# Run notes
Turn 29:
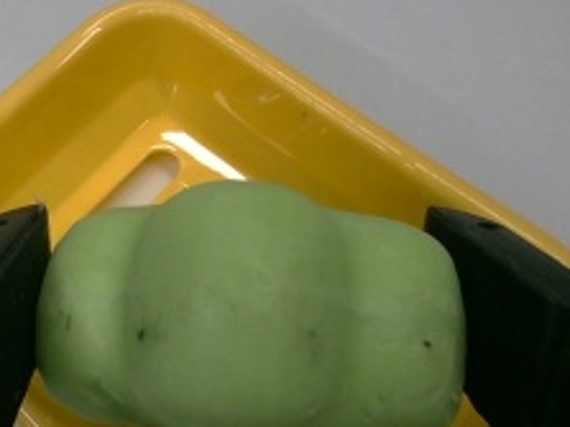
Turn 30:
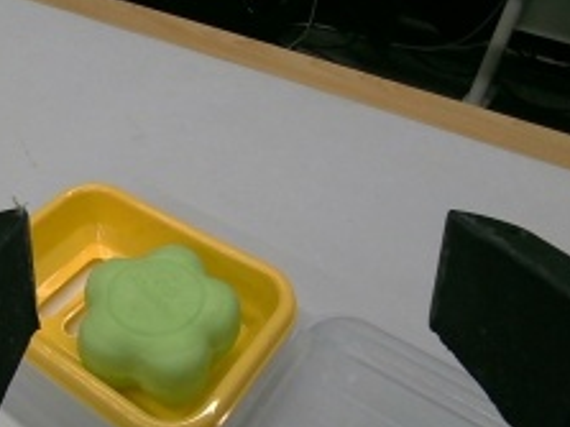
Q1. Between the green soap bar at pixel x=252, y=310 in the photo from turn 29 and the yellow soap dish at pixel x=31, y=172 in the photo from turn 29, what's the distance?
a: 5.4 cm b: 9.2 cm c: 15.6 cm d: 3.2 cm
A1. b

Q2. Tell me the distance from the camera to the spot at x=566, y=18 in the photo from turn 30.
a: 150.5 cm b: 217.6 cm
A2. a

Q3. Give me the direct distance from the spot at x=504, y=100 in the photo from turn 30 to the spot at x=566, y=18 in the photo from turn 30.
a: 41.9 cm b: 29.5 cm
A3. b

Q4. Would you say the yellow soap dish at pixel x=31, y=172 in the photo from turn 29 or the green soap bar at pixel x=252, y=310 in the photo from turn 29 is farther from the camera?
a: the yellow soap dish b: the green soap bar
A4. a

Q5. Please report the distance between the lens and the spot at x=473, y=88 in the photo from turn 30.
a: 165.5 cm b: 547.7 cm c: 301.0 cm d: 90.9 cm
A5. a

